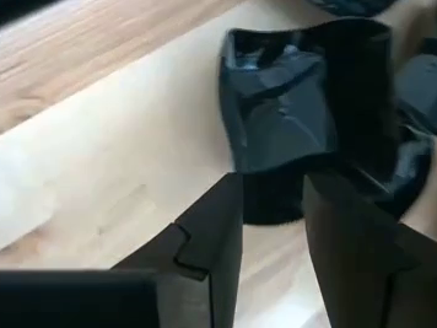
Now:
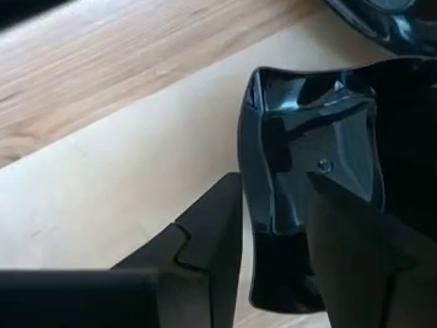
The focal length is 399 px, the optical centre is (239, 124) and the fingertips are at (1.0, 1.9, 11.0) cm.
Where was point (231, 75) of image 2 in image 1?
[208, 37]
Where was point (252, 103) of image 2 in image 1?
[226, 62]
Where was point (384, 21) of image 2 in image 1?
out of view
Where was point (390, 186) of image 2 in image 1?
[340, 131]
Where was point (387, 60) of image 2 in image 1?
[331, 21]
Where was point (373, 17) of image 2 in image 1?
out of view
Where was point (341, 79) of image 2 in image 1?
[296, 38]
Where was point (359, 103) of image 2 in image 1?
[311, 63]
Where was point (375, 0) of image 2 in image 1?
out of view
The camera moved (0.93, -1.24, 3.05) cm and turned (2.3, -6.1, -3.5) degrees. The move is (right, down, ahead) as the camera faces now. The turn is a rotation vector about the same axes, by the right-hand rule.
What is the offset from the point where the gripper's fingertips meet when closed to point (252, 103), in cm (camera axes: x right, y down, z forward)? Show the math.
Match in image 1: (226, 62)
Lens distortion: small
With the camera's turn undone = (226, 62) rotated by (-2.3, 6.1, 3.5) degrees = (272, 79)
Parallax in y = 79 - 103 = -24 px
Pixels from centre = 79 - 124 = -45 px
Depth = (focal length · move down - pixels from centre · move ahead) / parallax = (399 · (-1.24) - (-45) · 3.05) / (-24) = (-494.76 - (-137.25)) / (-24) = -357.51 / (-24) = 14.9 cm
Right of the camera = (x - centre x) · depth / focal length = (252 - 239) · 14.9 / 399 = 0.5 cm
Down from the camera = (y - centre y) · depth / focal length = (103 - 124) · 14.9 / 399 = -0.8 cm
Offset = (right, down, depth) - fingertips = (0.5, -0.8, 14.9) - (1.0, 1.9, 11.0) = (-0.5, -2.7, 3.9) cm
Would the fingertips close on that exact spot? no
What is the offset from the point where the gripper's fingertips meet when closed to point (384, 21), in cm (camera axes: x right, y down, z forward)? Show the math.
Match in image 1: out of view, so can't triangulate
Depth ≈ 14.9 cm
Right of the camera = (x - centre x) · depth / focal length = (384 - 239) · 14.9 / 399 = 5.4 cm
Down from the camera = (y - centre y) · depth / focal length = (21 - 124) · 14.9 / 399 = -3.8 cm
Offset = (right, down, depth) - fingertips = (5.4, -3.8, 14.9) - (1.0, 1.9, 11.0) = (4.4, -5.7, 3.9) cm
Would the fingertips close on that exact spot? no
